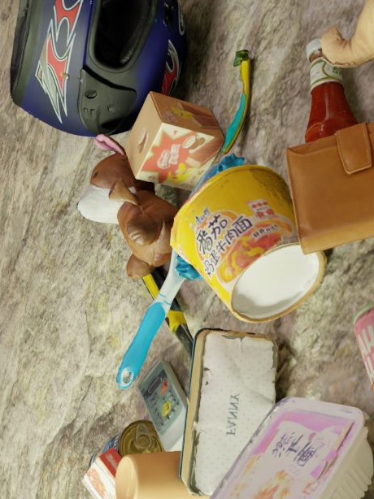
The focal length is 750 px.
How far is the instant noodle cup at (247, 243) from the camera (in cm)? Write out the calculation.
Edge pixels: (199, 187), (307, 298)
Actual size parallel to the image plane ≈ 15.8 cm
Apparent size = √((307 − 199)² + (298 − 187)²) = 155 px
Distance = focal length × actual size ÷ apparent size = 750 × 15.8 ÷ 155 = 76.5 cm
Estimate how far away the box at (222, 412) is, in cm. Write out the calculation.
Edge pixels: (228, 330), (210, 495)
Actual size parallel to the image plane ≈ 17.3 cm
Apparent size = √((228 − 210)² + (495 − 330)²) = 166 px
Distance = focal length × actual size ÷ apparent size = 750 × 17.3 ÷ 166 = 78.2 cm
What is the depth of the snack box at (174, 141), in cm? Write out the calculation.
Edge pixels: (129, 131), (217, 157)
Actual size parallel to the image plane ≈ 12.3 cm
Apparent size = √((217 − 129)² + (157 − 131)²) = 92 px
Distance = focal length × actual size ÷ apparent size = 750 × 12.3 ÷ 92 = 100.3 cm
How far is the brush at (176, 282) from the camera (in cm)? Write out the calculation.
Edge pixels: (229, 155), (130, 386)
Actual size parallel to the image plane ≈ 31.0 cm
Apparent size = √((229 − 130)² + (386 − 155)²) = 251 px
Distance = focal length × actual size ÷ apparent size = 750 × 31.0 ÷ 251 = 92.6 cm
